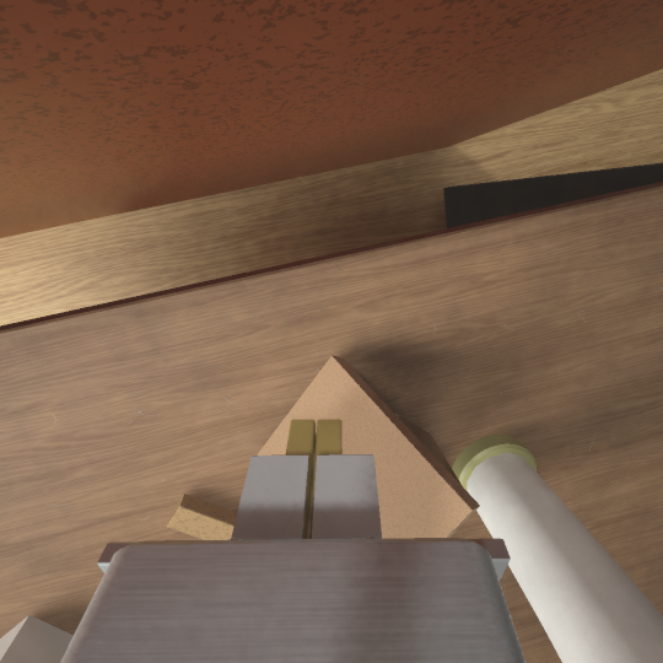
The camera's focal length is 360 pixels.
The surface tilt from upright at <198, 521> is 89 deg.
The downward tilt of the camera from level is 70 deg.
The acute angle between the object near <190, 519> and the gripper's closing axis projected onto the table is 34 deg.
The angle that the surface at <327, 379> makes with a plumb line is 35 deg.
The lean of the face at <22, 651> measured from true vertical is 0 deg.
